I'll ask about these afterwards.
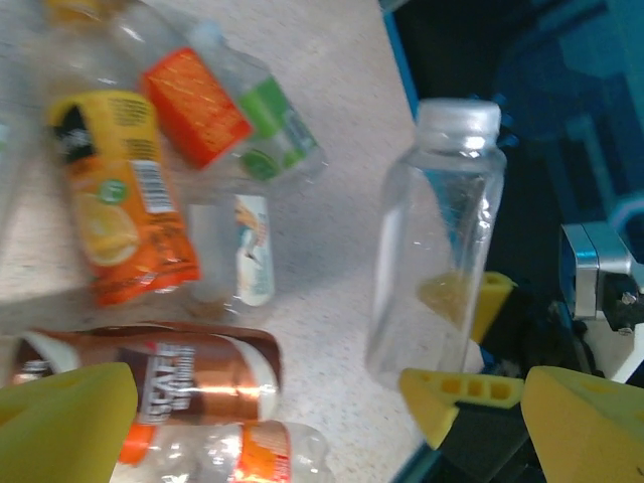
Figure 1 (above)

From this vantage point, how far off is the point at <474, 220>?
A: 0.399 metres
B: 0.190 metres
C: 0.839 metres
B
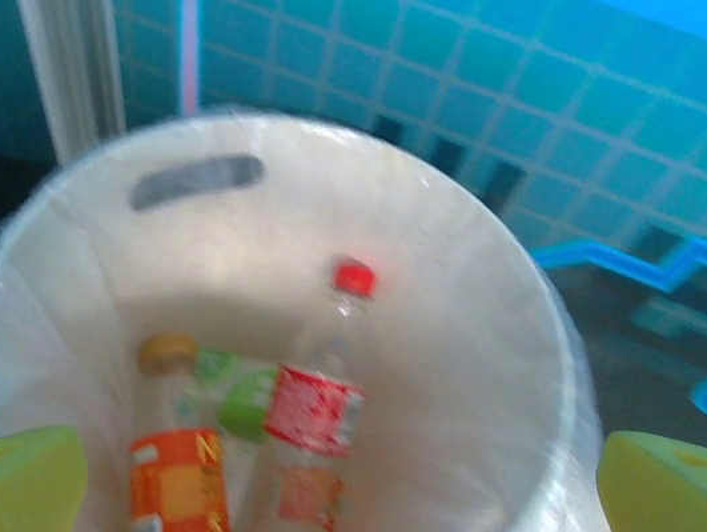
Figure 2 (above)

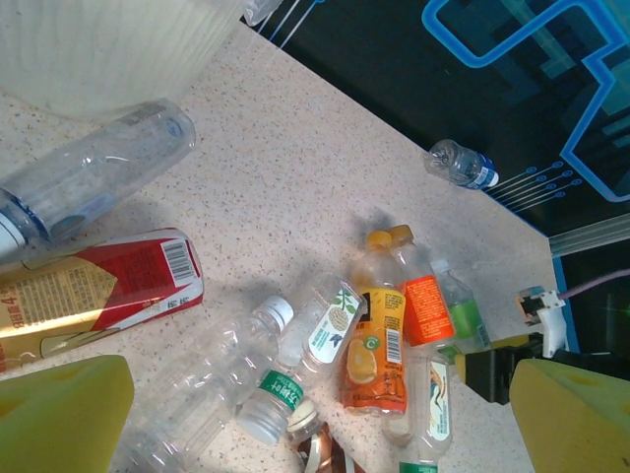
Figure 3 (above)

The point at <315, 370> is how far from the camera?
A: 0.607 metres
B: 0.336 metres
B
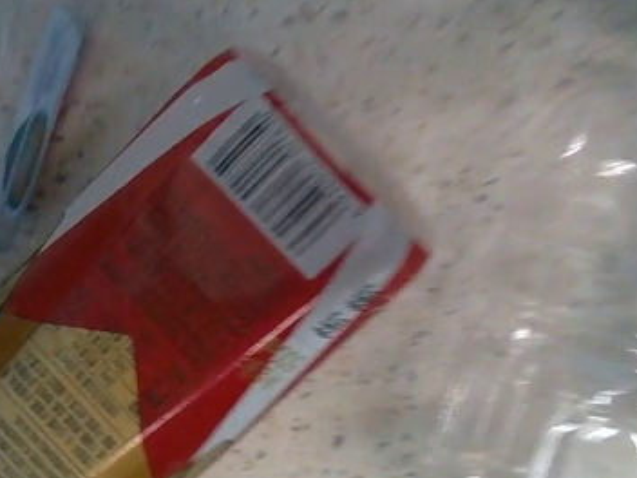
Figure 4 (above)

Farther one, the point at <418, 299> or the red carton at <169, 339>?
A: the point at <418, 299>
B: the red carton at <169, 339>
A
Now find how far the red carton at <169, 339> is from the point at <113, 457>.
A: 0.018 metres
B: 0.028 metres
B
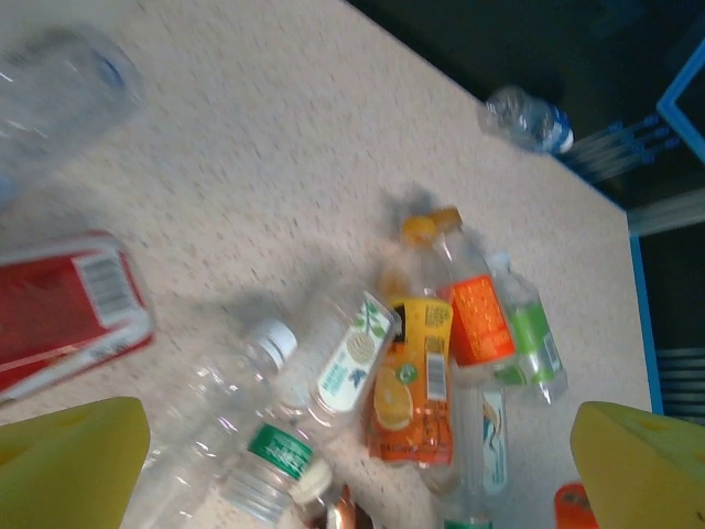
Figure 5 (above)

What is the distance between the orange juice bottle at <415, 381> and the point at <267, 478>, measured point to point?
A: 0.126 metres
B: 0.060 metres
A
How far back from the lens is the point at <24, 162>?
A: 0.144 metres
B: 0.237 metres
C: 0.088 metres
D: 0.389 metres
B
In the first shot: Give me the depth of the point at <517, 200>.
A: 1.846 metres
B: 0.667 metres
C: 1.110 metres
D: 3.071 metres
B
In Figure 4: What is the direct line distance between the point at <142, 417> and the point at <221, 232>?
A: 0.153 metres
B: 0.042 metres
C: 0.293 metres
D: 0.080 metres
B
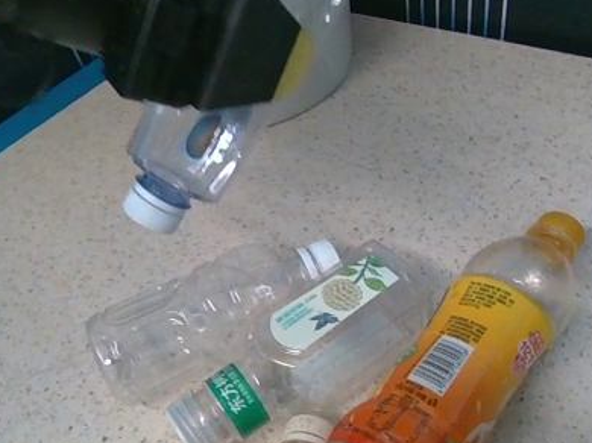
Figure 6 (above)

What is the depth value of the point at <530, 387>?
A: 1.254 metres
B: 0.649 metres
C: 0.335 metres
C
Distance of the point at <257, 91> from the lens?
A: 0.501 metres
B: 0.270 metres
B
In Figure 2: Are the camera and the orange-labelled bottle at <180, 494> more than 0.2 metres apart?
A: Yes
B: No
A
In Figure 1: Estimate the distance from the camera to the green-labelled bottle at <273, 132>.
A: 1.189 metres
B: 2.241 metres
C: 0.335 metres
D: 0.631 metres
C
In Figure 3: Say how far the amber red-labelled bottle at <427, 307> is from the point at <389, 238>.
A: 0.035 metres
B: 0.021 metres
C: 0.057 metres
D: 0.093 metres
D
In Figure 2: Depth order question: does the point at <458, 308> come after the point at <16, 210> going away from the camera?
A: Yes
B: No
B
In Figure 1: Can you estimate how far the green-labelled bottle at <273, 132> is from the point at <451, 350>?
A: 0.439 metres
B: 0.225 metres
B
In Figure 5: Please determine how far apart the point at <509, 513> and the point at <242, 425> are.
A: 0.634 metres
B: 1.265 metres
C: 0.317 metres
C
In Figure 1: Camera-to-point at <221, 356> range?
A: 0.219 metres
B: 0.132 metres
A
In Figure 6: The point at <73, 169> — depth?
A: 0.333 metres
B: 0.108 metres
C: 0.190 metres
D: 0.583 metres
D
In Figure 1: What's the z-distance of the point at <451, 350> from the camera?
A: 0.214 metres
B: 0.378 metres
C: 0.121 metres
A
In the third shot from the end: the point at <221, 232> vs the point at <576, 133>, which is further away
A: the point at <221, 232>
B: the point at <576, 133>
B
